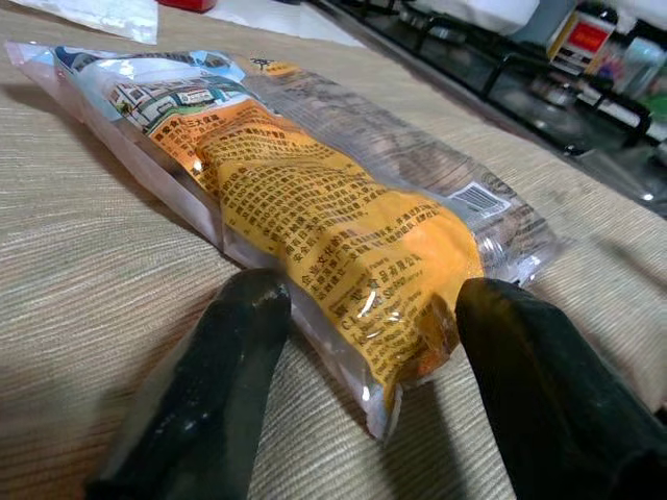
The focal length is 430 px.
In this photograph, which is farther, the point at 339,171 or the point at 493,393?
the point at 339,171

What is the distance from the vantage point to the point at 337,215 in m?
0.111

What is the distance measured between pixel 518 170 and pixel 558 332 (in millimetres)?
184

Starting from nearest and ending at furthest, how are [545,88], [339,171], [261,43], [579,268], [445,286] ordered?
[445,286] → [339,171] → [579,268] → [261,43] → [545,88]

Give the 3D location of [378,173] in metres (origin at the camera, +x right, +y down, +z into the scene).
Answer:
(0.016, -0.029, 0.158)

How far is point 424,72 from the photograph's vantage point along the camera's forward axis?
347 mm

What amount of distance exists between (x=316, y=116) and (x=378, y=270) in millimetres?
101

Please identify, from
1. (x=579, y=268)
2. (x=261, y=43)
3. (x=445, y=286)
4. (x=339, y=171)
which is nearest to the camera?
(x=445, y=286)

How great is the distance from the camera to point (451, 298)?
107mm

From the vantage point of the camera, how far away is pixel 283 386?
0.090 metres

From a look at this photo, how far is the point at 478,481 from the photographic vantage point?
0.089 metres

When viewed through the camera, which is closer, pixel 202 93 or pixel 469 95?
pixel 202 93

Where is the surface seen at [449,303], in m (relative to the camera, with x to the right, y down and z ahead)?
(0.028, 0.013, 0.106)

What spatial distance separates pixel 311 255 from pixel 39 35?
0.566 feet

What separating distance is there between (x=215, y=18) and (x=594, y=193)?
0.269 metres

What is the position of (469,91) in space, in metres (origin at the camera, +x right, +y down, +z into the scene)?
(0.105, -0.125, 0.330)

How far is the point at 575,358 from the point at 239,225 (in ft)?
0.274

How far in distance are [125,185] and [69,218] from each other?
0.73 inches

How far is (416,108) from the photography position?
273 mm

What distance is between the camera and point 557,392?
62 mm

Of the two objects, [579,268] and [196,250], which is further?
[579,268]

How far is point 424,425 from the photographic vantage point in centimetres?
9.3

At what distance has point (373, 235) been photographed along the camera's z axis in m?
0.109
